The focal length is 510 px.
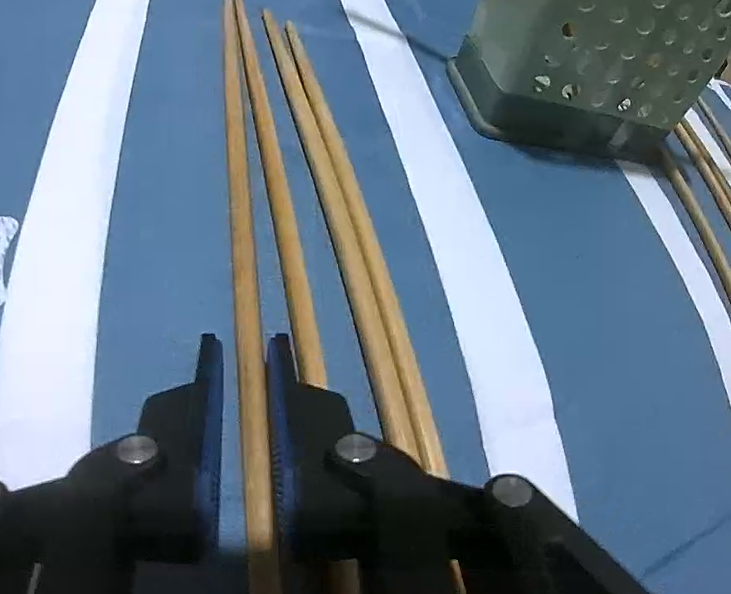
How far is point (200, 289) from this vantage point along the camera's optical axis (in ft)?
0.445

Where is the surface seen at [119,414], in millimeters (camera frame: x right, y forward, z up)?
(-58, 111, -30)

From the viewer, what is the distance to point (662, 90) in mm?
203

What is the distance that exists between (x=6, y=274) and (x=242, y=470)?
3.38 inches

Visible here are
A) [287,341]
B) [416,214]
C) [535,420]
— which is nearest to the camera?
[287,341]

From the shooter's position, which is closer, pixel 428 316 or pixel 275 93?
pixel 428 316

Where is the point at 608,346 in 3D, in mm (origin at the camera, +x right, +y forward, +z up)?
(89, 170, -20)

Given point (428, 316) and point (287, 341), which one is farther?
point (428, 316)

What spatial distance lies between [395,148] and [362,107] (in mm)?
25

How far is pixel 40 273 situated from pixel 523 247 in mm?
161

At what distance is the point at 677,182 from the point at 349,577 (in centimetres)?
25.3

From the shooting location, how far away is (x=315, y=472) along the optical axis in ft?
0.268

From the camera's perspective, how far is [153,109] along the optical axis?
0.542ft

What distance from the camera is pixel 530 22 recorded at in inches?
6.69

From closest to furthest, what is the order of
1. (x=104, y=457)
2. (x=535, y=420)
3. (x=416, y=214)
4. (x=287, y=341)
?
(x=104, y=457) < (x=287, y=341) < (x=535, y=420) < (x=416, y=214)

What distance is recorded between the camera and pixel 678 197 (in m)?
0.240

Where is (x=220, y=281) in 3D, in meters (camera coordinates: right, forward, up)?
(-0.041, 0.139, 0.004)

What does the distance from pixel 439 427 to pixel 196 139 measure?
123 millimetres

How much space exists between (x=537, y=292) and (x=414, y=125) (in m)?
0.084

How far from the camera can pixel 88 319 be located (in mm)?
120

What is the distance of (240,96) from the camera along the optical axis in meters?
0.179

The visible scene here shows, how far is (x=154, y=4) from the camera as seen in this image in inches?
7.95

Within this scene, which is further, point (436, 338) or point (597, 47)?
point (597, 47)
